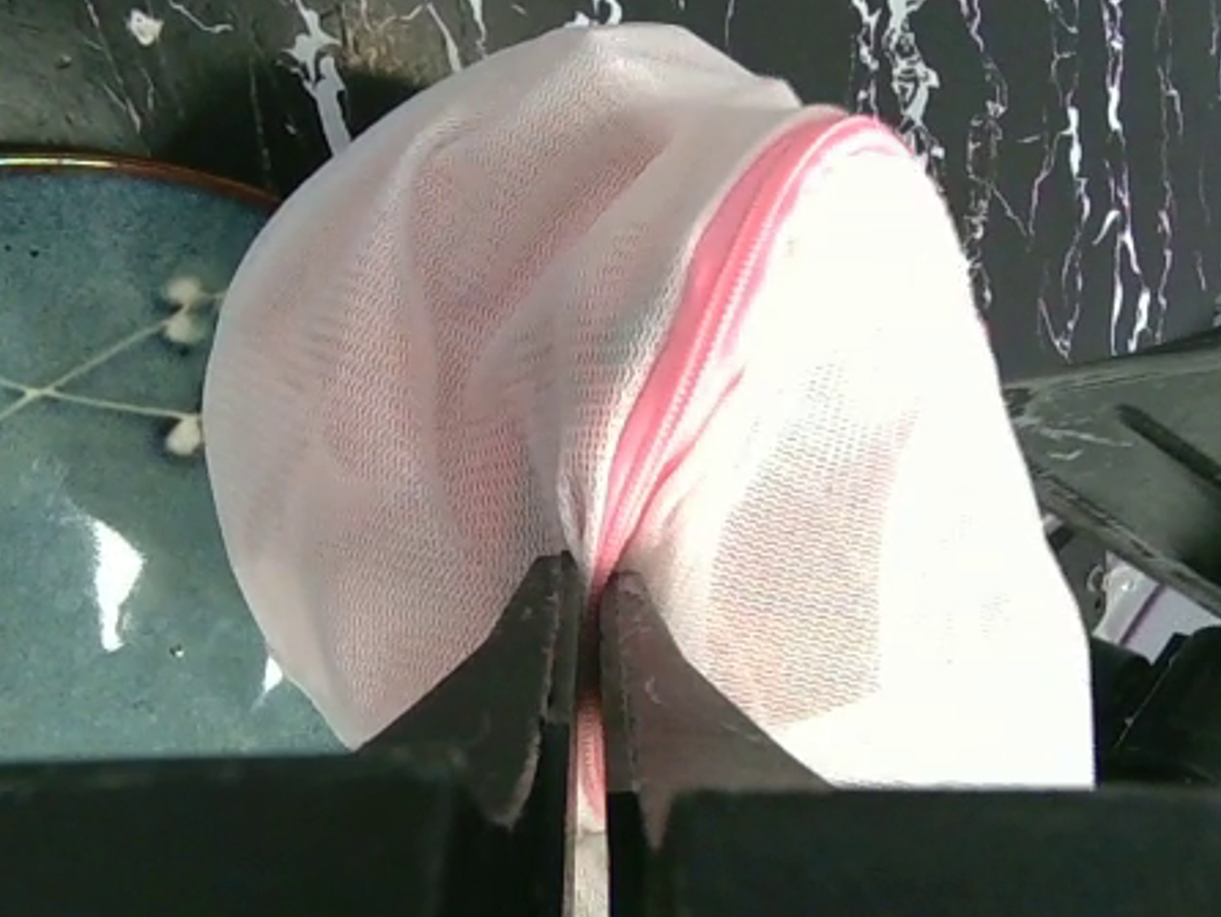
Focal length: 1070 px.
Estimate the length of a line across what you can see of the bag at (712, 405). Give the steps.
Real size ≈ 12.2 cm
Edge pixels: (206, 405), (1000, 405)
Size in pixels = 1000 − 206 = 794 px
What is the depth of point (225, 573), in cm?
24.5
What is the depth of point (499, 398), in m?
0.142
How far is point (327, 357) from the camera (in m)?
0.154
